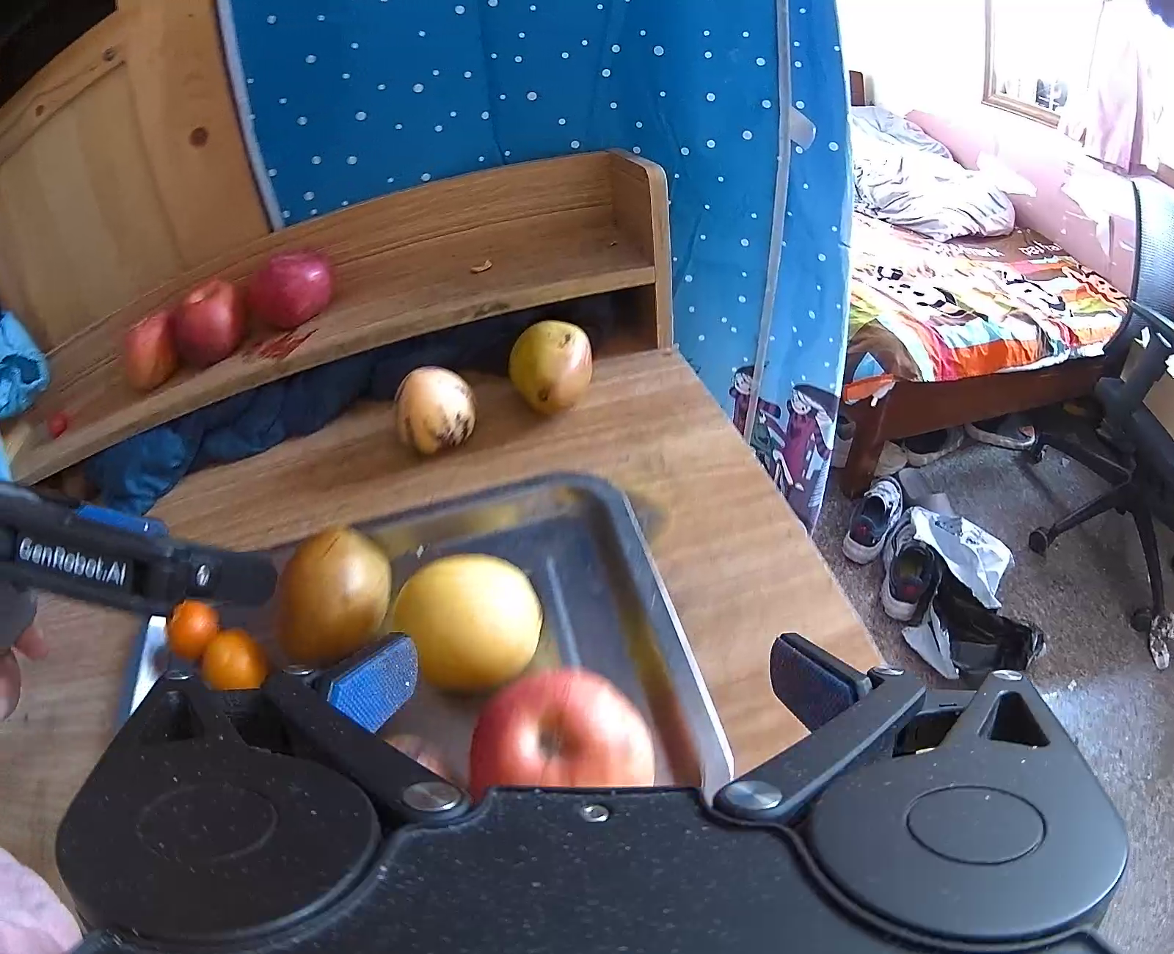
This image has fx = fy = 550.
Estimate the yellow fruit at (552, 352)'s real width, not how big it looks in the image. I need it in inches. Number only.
2.1
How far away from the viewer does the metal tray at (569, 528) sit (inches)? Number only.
11.2
